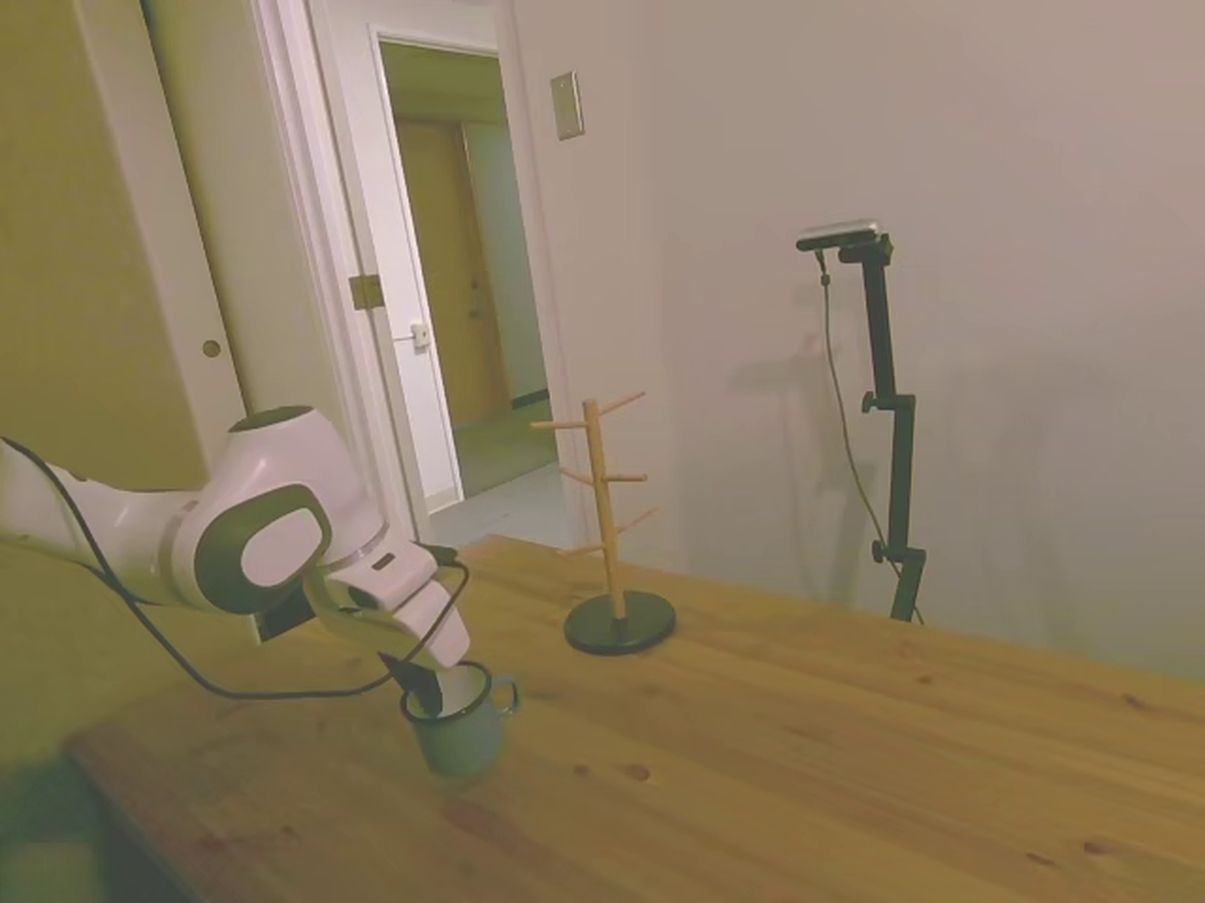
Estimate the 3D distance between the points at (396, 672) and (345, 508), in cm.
20.3
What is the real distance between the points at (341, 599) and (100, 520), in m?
0.193
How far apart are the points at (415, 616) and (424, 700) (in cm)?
15.6
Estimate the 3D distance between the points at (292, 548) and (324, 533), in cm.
3.1
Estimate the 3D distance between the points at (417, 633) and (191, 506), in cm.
20.4
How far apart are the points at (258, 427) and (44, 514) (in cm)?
15.6
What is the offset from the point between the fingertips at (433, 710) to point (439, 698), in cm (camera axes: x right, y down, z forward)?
0.7, -1.4, -0.6
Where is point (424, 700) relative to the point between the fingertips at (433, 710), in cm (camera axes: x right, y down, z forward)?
-0.4, -1.8, -2.4
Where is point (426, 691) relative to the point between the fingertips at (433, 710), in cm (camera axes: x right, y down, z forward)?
-0.2, -2.8, -2.5
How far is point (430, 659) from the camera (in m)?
0.651
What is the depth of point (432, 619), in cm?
63.8
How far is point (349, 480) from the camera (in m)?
0.632
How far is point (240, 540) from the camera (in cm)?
53.8
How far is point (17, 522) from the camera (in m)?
0.520
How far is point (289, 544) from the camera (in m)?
0.568
